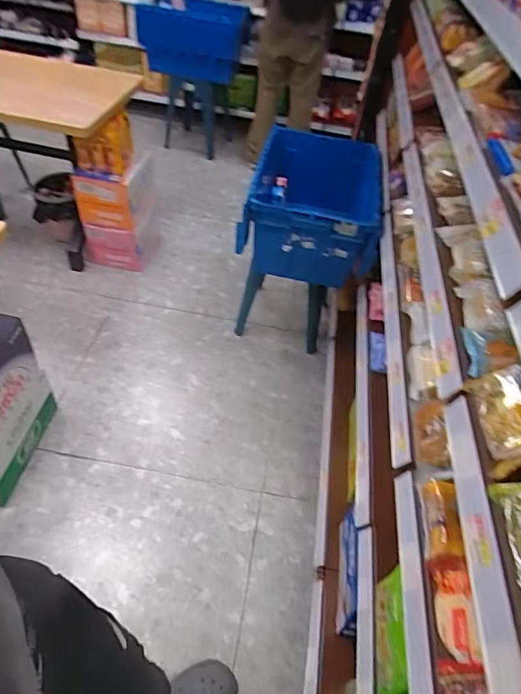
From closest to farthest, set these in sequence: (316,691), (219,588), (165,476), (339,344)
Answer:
(316,691), (219,588), (165,476), (339,344)

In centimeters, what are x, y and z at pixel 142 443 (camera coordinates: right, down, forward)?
(-42.8, 35.1, 169.8)

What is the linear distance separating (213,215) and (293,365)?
47.69 inches

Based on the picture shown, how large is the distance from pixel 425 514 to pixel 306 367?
1.29m

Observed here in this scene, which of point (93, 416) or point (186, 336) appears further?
point (186, 336)

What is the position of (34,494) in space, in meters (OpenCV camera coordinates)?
(-0.724, 0.474, 1.500)

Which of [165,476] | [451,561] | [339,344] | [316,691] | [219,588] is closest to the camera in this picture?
[451,561]

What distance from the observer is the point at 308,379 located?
1996 millimetres

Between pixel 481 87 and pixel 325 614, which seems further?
pixel 325 614

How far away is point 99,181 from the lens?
2.05 metres

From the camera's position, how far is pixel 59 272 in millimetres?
2380

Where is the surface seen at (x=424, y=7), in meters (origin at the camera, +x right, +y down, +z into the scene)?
(0.620, -1.279, 1.761)

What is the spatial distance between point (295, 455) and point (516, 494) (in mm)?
1174

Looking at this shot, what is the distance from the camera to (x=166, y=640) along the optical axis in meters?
1.30

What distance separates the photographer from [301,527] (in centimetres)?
155.4

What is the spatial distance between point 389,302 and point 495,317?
1.592ft

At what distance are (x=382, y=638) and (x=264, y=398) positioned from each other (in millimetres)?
1135

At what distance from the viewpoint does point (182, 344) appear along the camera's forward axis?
209.4cm

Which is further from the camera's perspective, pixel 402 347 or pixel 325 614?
pixel 325 614

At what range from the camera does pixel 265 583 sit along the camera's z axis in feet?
4.72

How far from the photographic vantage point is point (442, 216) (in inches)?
41.48

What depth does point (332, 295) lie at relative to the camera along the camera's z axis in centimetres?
228.2

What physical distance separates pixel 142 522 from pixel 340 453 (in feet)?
2.30
